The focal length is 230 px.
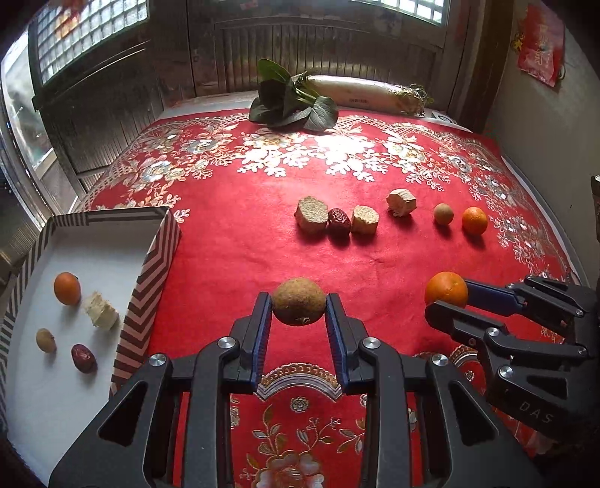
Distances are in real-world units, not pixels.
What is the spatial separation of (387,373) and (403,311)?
4.58 inches

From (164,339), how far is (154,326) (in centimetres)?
1.5

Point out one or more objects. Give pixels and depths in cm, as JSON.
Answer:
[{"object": "red floral-patterned cloth-covered worktop", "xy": [233, 262], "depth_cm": 18.9}]

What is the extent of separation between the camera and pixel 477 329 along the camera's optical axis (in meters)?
0.093

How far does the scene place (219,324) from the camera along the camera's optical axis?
0.156 m

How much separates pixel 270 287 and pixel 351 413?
11.1 centimetres

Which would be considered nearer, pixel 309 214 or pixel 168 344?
pixel 168 344

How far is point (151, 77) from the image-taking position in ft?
1.496

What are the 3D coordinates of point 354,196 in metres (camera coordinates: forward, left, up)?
(0.246, -0.063, 0.053)

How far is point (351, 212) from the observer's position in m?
0.230

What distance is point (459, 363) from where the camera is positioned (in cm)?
13.3

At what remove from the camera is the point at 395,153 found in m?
0.313

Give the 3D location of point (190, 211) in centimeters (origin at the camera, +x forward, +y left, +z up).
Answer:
(22.6, 11.3, 3.6)

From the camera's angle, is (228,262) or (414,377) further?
(228,262)

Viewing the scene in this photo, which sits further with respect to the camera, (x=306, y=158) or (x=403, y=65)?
(x=403, y=65)

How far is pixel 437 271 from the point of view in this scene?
0.188 metres

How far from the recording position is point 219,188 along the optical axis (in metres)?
0.248

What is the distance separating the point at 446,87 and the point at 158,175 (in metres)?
0.798
